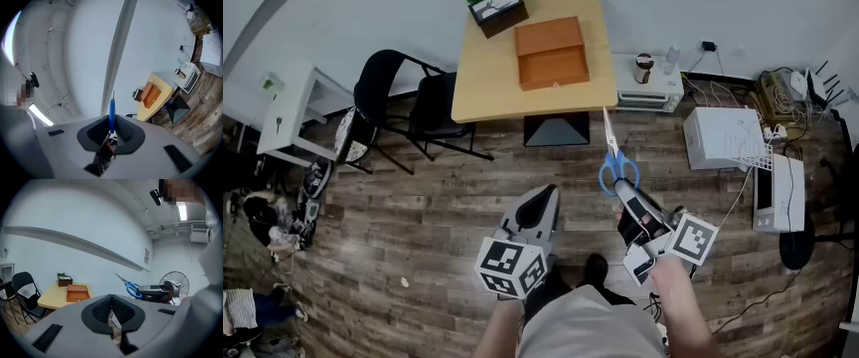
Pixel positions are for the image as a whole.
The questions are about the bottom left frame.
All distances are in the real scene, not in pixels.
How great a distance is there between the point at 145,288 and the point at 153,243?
3459 mm

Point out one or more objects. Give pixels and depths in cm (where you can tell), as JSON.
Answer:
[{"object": "orange box", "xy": [77, 293], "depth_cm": 53.7}, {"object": "scissors", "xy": [130, 286], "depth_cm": 18.8}, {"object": "fan", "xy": [182, 281]}]

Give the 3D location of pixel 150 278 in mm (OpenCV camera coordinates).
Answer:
(1855, 497, 2110)

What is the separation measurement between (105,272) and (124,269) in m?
0.599

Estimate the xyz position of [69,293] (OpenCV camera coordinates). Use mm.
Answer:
(-488, 293, 481)

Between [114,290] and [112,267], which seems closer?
[112,267]

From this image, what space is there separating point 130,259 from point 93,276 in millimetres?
1004

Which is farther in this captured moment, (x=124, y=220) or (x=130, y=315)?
(x=124, y=220)

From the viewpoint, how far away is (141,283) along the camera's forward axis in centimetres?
206.1

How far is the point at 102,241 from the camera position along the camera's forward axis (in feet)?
2.889

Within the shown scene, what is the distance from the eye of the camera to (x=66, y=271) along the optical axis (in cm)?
76.5

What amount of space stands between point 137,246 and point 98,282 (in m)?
1.529

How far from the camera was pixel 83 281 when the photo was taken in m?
0.931

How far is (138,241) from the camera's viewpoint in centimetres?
150.7

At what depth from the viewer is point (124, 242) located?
3.849 ft

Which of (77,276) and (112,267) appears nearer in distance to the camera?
(77,276)

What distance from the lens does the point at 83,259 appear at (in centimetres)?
89.2

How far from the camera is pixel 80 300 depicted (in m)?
0.440
